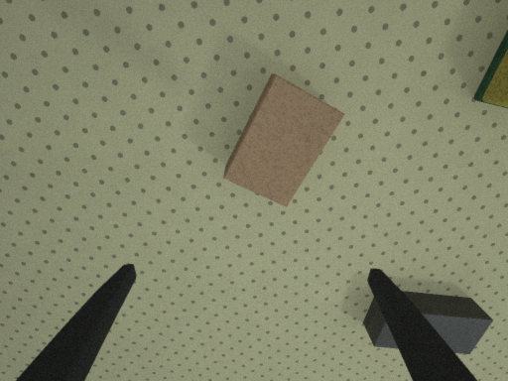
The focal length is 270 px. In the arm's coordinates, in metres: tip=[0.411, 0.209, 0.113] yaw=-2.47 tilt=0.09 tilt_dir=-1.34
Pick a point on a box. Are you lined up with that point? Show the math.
Box: pixel (281, 141)
Going straight down, the gripper lands at: (249, 199)
Gap right in the image ≈ 0.017 m
Gap up in the image ≈ 0.049 m
Image right, in the arm's axes = (cos(yaw), sin(yaw)) = (cos(-2.47), sin(-2.47)) = (-0.783, -0.622)
Image up, in the arm's axes = (-sin(yaw), cos(yaw)) = (0.622, -0.783)
Move = gap right × image right + gap up × image up = 0.017 × (-0.783, -0.622) + 0.049 × (0.622, -0.783) = (0.017, -0.049) m
New position = tip + move = (0.411, 0.209) + (0.017, -0.049) = (0.428, 0.160) m
Distance to move = √(0.017² + (-0.049)²) = 0.052 m
Lined up (within 0.02 m)? 0.052 ≥ 0.02, so no
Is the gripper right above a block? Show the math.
Block: pixel (444, 317)
Going straight down, the gripper lands at: (249, 199)
Gap right in the image ≈ 0.158 m
Gap up in the image ≈ -0.094 m
Image right, in the arm's axes = (cos(yaw), sin(yaw)) = (cos(-2.47), sin(-2.47)) = (-0.783, -0.622)
Image up, in the arm's axes = (-sin(yaw), cos(yaw)) = (0.622, -0.783)
Move = gap right × image right + gap up × image up = 0.158 × (-0.783, -0.622) + (-0.094) × (0.622, -0.783) = (-0.182, -0.025) m
New position = tip + move = (0.411, 0.209) + (-0.182, -0.025) = (0.229, 0.184) m
Distance to move = √((-0.182)² + (-0.025)²) = 0.184 m
Lined up (within 0.02 m)? 0.184 ≥ 0.02, so no
